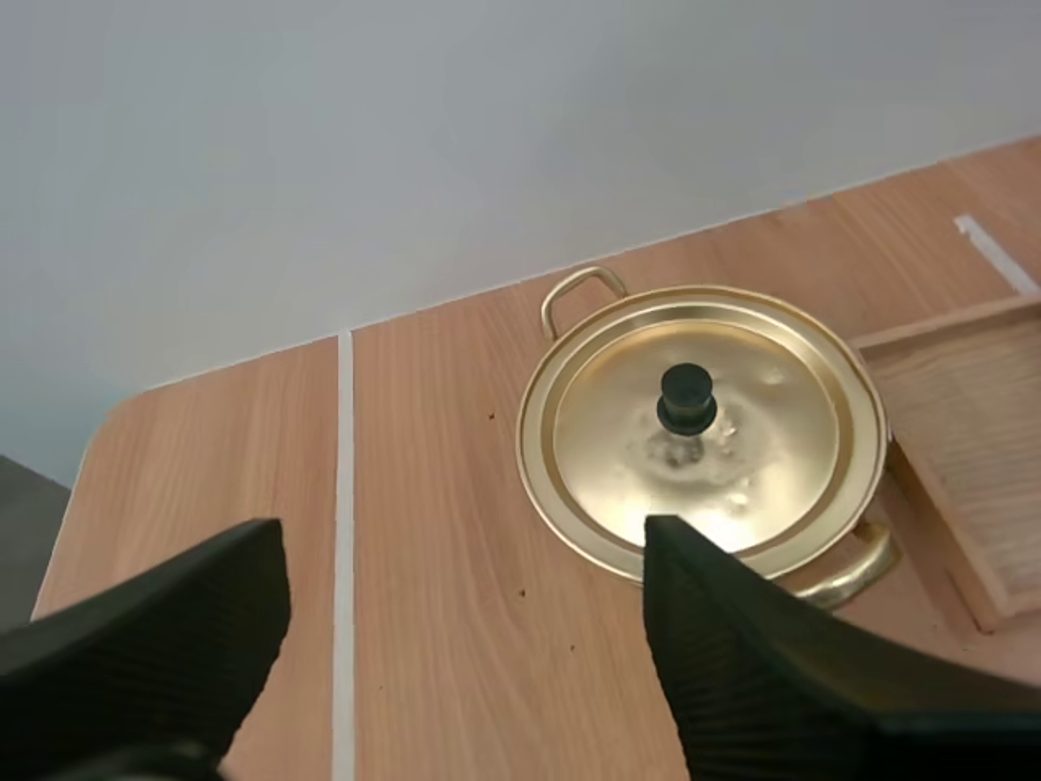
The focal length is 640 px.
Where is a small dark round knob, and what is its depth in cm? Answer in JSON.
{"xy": [688, 407], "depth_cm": 28.1}
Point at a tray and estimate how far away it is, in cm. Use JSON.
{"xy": [955, 375], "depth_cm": 36.4}
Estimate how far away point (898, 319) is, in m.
0.405
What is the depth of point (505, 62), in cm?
35.5
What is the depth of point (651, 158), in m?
0.419
